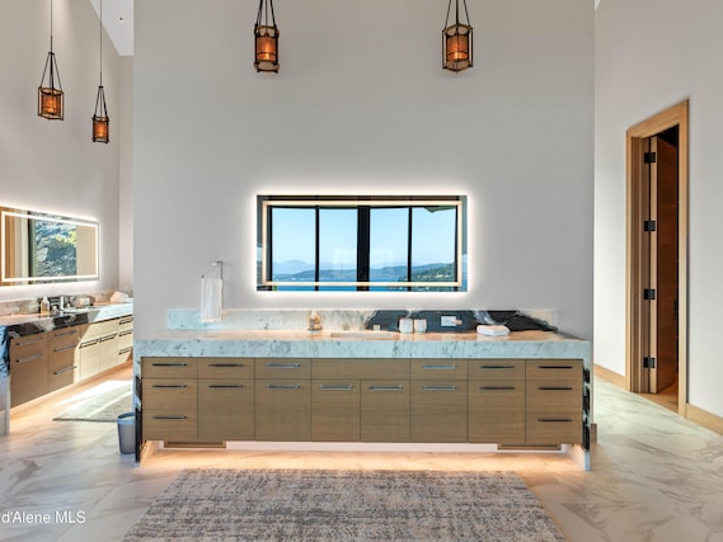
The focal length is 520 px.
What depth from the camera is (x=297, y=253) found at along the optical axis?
418cm

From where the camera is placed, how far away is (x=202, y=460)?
3.69 m

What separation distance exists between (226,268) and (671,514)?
3.37 metres

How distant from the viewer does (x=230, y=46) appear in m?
4.15

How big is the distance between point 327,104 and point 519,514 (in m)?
3.17

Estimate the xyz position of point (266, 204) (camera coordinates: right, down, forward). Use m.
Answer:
(-0.76, -0.53, 4.16)

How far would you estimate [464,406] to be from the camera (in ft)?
11.7

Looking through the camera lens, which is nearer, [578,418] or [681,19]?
[578,418]

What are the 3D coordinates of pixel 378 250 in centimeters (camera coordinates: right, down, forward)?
(13, -16, 416)

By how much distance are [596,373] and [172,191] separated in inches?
212

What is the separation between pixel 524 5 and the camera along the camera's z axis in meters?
4.08

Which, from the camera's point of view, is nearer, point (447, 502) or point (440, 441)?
point (447, 502)

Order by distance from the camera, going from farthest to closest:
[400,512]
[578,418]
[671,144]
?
[671,144]
[578,418]
[400,512]

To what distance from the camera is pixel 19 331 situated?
4641mm

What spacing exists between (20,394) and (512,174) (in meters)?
4.72

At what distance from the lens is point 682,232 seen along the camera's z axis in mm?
4832

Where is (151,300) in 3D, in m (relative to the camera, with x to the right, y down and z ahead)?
(-1.67, 0.23, 4.16)

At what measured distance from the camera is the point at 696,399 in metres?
4.64

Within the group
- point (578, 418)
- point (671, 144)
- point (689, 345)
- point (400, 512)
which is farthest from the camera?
point (671, 144)

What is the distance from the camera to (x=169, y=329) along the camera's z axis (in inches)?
163

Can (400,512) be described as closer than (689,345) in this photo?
Yes

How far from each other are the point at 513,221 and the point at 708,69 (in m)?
2.24

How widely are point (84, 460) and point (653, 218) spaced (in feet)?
19.1
